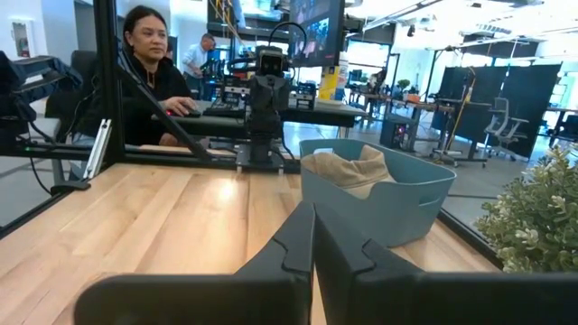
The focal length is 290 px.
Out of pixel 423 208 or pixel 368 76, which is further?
pixel 368 76

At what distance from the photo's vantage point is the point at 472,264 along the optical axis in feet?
1.498

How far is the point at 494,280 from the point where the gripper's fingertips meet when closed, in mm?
74

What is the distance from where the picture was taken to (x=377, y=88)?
16.349 ft

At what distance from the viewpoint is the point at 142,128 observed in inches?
31.07

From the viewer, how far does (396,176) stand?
60.4cm

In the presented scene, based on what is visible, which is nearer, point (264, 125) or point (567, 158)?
point (567, 158)

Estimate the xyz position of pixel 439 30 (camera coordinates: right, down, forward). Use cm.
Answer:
(260.8, -229.7, 496.9)

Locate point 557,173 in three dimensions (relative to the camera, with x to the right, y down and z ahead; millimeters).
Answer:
(244, 9, 261)

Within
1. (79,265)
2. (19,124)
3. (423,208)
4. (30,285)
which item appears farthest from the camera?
(19,124)

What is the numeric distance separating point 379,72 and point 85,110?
16.332 ft

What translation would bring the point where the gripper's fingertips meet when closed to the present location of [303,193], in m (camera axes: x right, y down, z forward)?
(0.023, 0.043, 0.495)

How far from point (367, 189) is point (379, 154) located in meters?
0.090

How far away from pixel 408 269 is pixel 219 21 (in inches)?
204.48

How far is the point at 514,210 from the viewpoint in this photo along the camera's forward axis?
0.944 feet

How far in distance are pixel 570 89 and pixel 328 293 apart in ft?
20.223

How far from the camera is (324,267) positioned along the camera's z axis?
0.286 feet

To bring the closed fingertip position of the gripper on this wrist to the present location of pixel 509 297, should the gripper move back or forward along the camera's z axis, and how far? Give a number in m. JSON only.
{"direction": "back", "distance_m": 0.074}

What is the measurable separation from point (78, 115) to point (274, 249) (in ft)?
3.001

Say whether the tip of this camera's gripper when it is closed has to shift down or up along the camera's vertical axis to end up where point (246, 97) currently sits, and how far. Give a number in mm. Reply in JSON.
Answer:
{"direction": "up", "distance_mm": 155}

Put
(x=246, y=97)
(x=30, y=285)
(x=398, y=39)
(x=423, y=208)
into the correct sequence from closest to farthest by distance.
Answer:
(x=30, y=285), (x=423, y=208), (x=246, y=97), (x=398, y=39)

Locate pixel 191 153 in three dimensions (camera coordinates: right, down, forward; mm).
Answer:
(-256, -27, 774)

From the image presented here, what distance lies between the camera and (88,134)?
2.476 ft

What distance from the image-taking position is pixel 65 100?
2.537 feet

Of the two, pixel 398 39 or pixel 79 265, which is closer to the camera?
pixel 79 265

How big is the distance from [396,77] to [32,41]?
5.264 meters

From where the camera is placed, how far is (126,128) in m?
0.745
